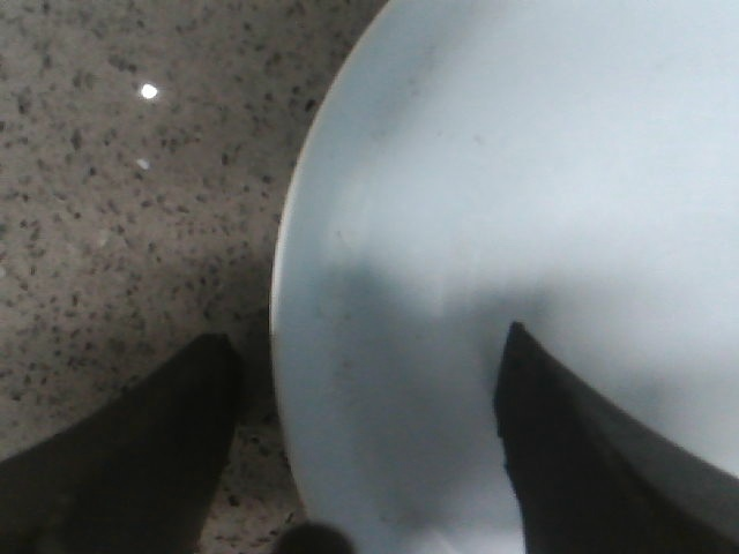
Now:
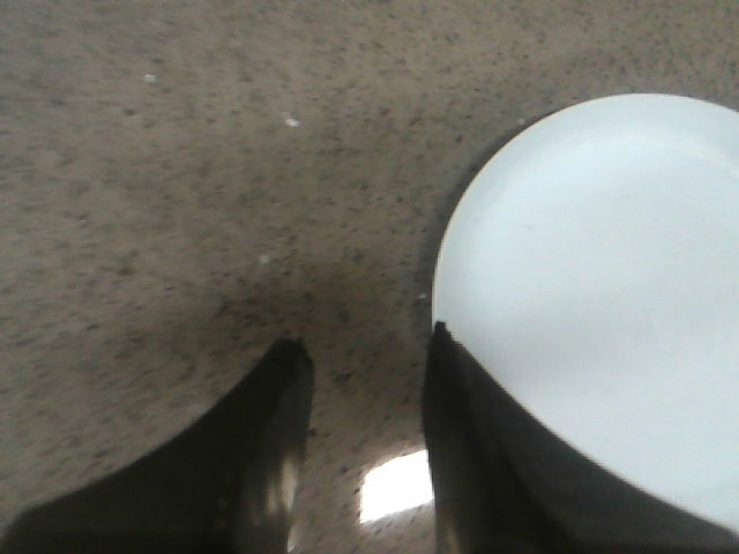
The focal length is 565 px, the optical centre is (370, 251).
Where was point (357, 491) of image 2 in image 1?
out of view
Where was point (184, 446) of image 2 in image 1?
on the gripper
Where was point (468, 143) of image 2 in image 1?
out of view
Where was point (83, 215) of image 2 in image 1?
out of view
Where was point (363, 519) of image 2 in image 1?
out of view
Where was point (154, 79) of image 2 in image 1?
out of view
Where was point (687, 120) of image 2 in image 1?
out of view
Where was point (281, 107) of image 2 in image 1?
out of view
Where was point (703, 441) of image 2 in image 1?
out of view
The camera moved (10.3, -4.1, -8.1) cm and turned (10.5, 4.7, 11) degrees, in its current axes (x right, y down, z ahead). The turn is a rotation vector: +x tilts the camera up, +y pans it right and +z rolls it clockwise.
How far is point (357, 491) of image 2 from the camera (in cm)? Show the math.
Same point in image 1: out of view, so can't triangulate
Depth ~ 21.0 cm
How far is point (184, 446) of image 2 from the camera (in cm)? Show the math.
Same point in image 1: it moves with the camera, so can't triangulate
Depth ~ 7.9 cm
